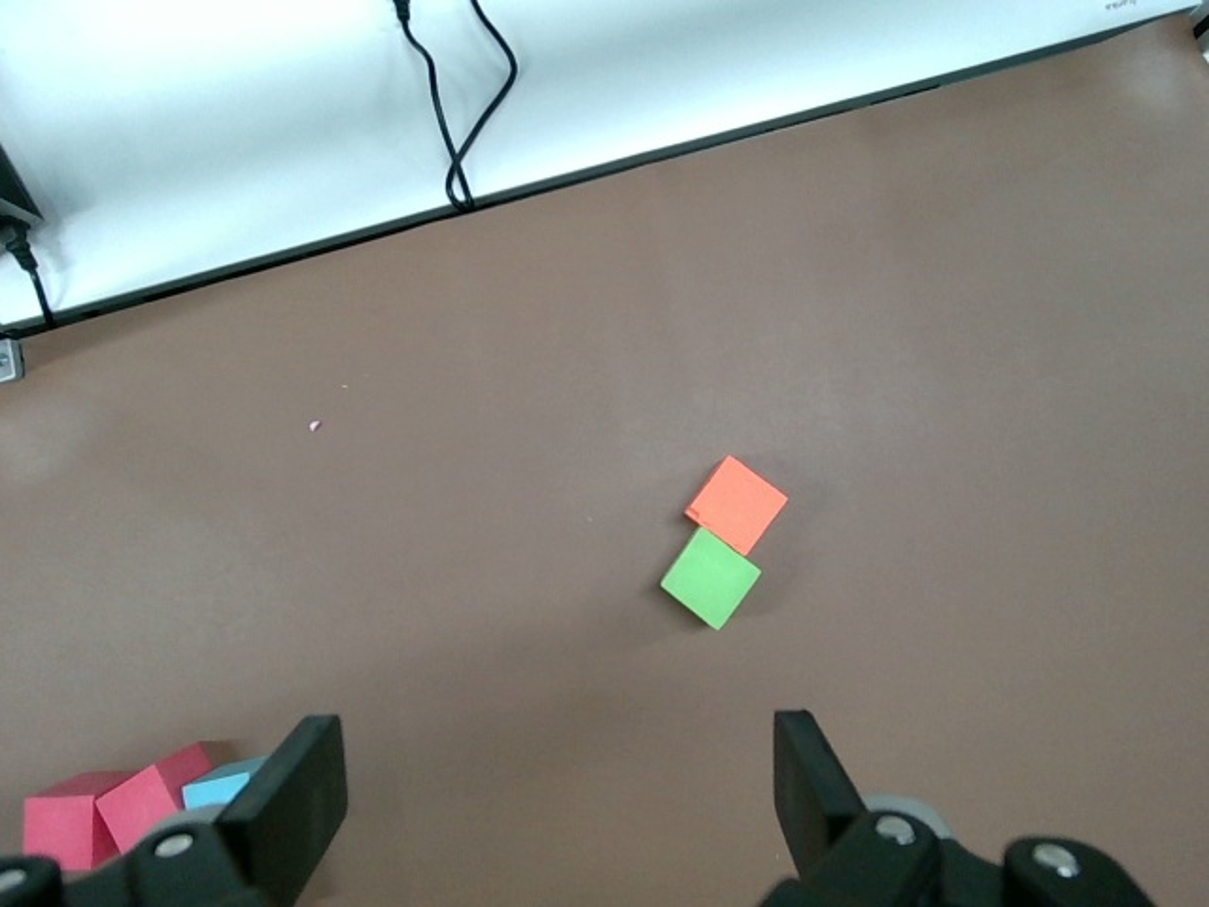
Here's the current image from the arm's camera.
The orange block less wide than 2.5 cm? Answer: No
